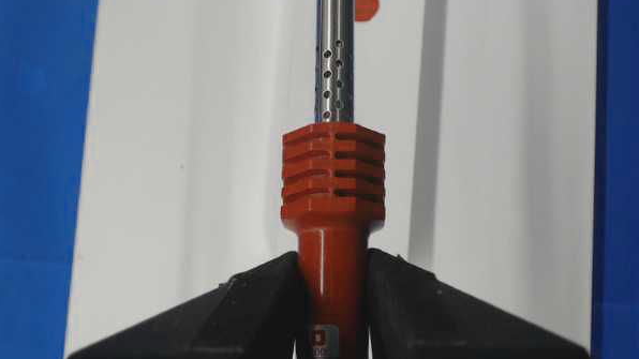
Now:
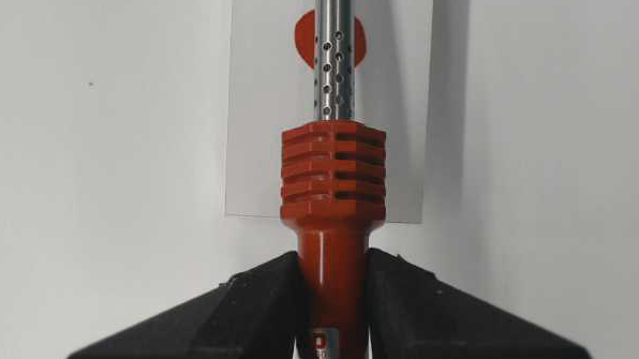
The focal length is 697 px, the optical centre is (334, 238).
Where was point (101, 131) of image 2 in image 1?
[185, 200]
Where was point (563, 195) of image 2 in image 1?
[506, 259]
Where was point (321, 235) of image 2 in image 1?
moved
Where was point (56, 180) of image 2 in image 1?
[150, 232]
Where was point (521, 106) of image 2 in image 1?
[477, 197]
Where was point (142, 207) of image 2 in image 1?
[210, 254]
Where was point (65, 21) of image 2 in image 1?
[166, 125]
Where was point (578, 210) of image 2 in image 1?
[516, 270]
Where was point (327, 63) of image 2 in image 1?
moved
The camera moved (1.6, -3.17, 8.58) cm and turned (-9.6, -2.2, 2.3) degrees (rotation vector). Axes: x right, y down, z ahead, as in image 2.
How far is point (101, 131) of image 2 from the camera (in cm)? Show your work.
Match in image 1: (185, 200)
Lens distortion: small
Without the rotation = (185, 200) rotated by (9.6, 2.2, -2.3) degrees = (206, 87)
Parallax in x = 206 - 101 = 105 px
Pixels from centre = 206 - 334 = -128 px
Depth = (focal length * move right - pixels from centre * move ahead) / parallax = (697 * 1.6 - (-128) * 8.58) / 105 = (1115.2 - (-1098.24)) / 105 = 2213.44 / 105 = 21.1 cm
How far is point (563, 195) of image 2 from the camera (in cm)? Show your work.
Match in image 1: (506, 259)
Lens distortion: small
Without the rotation = (506, 259) rotated by (9.6, 2.2, -2.3) degrees = (535, 134)
Parallax in y = 134 - 195 = -61 px
Pixels from centre = 134 - 238 = -104 px
Depth = (focal length * move down - pixels from centre * move ahead) / parallax = (697 * (-3.17) - (-104) * 8.58) / (-61) = (-2209.49 - (-892.32)) / (-61) = -1317.17 / (-61) = 21.6 cm
